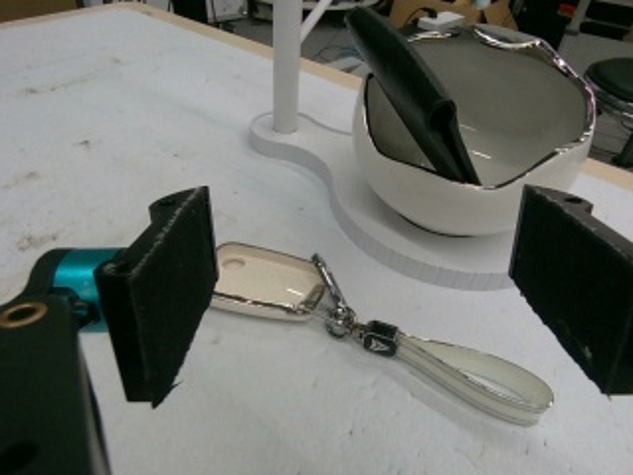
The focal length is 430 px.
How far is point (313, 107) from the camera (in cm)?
41.2
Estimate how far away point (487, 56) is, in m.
0.266
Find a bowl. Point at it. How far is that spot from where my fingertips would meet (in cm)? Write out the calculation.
Where the fingertips would meet: pixel (363, 262), depth ≈ 11.2 cm
Bowl: pixel (521, 95), depth ≈ 27.3 cm
Ahead = object depth − fingertip depth = 27.3 − 11.2 = 16.1 cm
Right of the fingertips ≈ 11.3 cm
Down from the fingertips ≈ -9.7 cm
Distance = √(ahead² + right² + down²) = √(16.1² + 11.3² + (-9.7)²) = 21.9 cm
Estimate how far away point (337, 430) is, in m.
0.184
